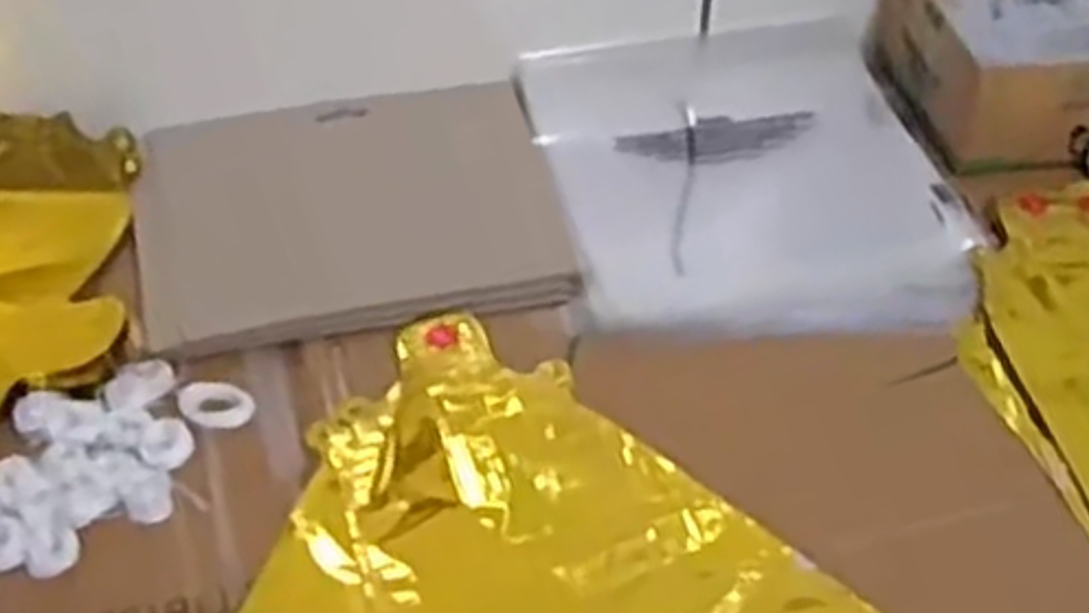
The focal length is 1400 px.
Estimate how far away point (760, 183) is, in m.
0.735
